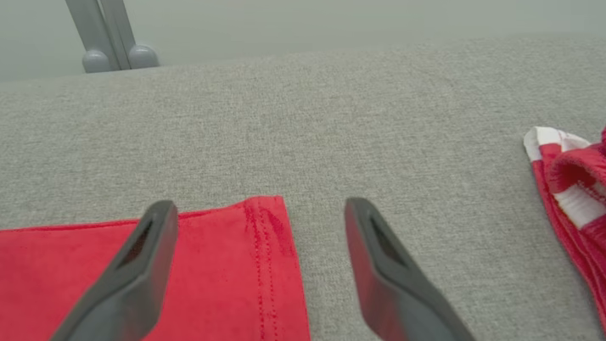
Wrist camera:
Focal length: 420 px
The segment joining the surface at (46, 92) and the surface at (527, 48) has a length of 14.1 inches.
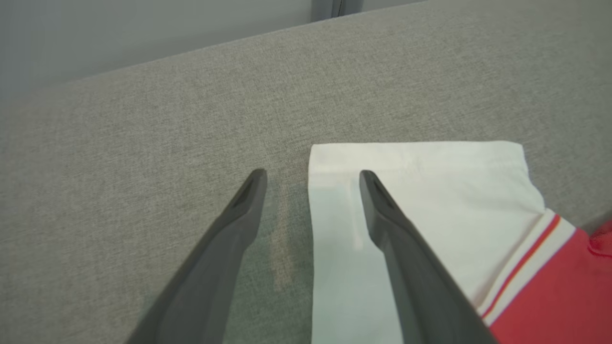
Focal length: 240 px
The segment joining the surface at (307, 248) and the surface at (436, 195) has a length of 3.1 inches.
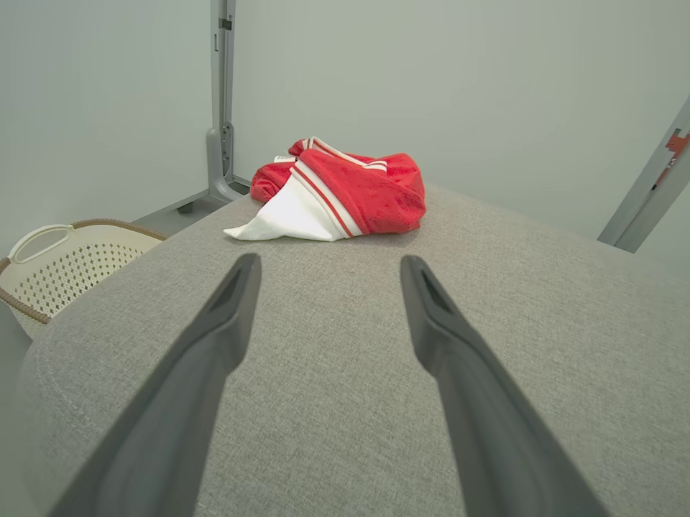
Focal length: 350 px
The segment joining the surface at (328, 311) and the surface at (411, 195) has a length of 5.7 inches.
